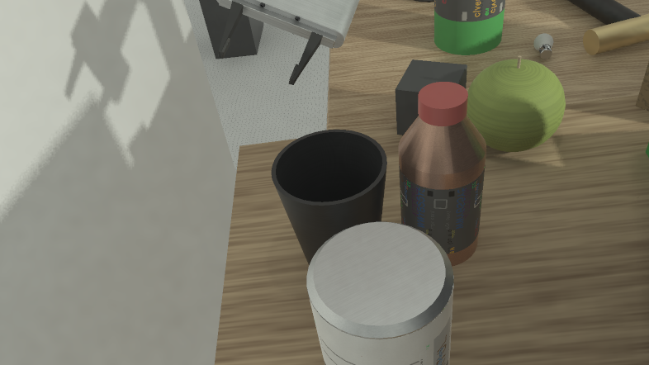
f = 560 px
[request] Looking at this photo, what's the depth of the cup at x=329, y=179?
[reply] Approx. 0.419 meters.
[request] Report the depth value at the bottle at x=443, y=171.
[reply] Approx. 0.352 meters.
[request] Tell me how far into the scene the bulb at x=544, y=45 sits, measured from the camera.
[reply] Approx. 0.596 meters.
[request] Length of the straight line joining pixel x=499, y=87 and the bulb at x=544, y=45?
[reply] Approx. 0.180 meters.
